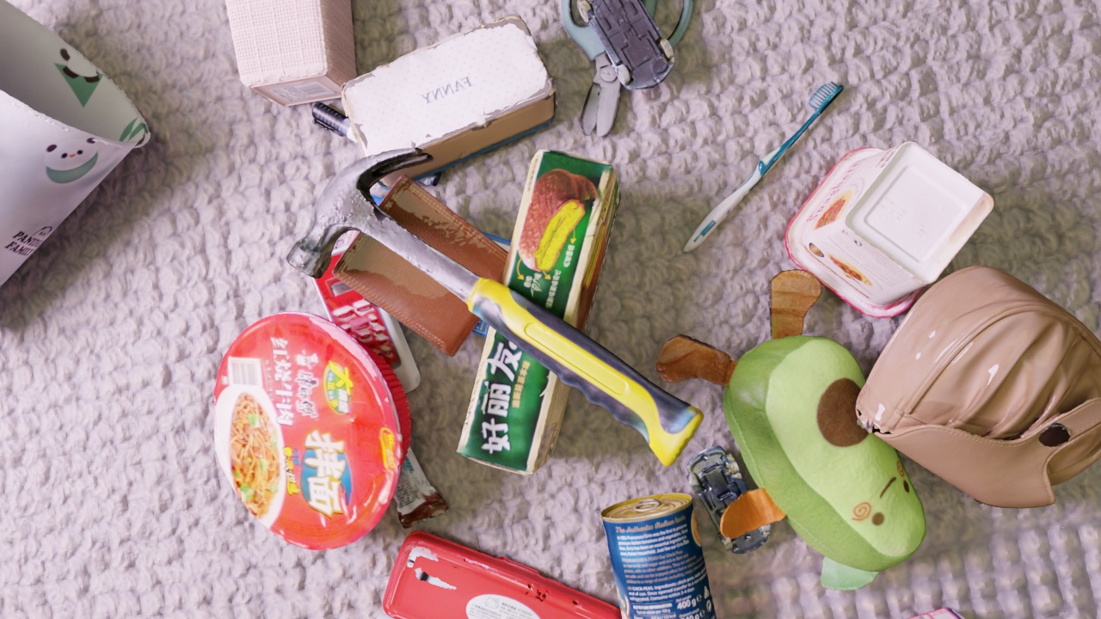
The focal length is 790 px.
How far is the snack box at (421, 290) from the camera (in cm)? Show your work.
Opposite edges: (359, 234), (476, 320)
Actual size ≈ 12.6 cm
Size in pixels = sqrt((476 - 359)^2 + (320 - 234)^2) = 145 px
Distance = focal length * actual size / size in pixels = 790 * 12.6 / 145 = 68.6 cm
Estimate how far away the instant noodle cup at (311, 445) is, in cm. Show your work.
Opposite edges: (311, 314), (311, 549)
Actual size ≈ 19.4 cm
Size in pixels = 549 - 314 = 235 px
Distance = focal length * actual size / size in pixels = 790 * 19.4 / 235 = 65.2 cm
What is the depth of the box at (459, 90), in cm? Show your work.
Opposite edges: (357, 143), (544, 64)
Actual size ≈ 17.1 cm
Size in pixels = sqrt((544 - 357)^2 + (143 - 64)^2) = 203 px
Distance = focal length * actual size / size in pixels = 790 * 17.1 / 203 = 66.5 cm
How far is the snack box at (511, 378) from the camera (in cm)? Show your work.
Opposite edges: (581, 157), (501, 468)
Actual size ≈ 25.7 cm
Size in pixels = sqrt((581 - 501)^2 + (468 - 157)^2) = 321 px
Distance = focal length * actual size / size in pixels = 790 * 25.7 / 321 = 63.2 cm
